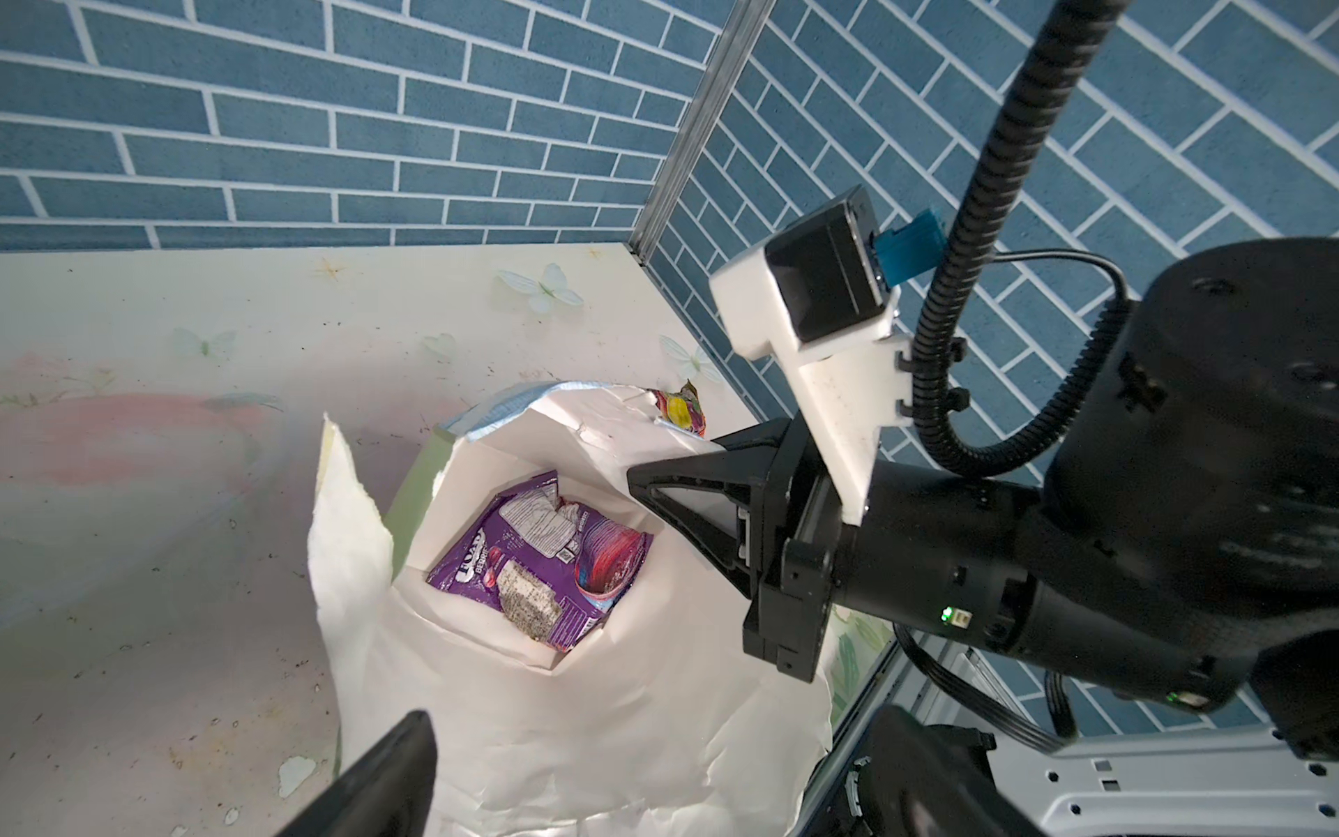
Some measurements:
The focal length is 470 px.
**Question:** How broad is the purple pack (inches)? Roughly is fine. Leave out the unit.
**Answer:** 5

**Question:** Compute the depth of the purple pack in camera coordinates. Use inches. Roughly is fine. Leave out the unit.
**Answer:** 14

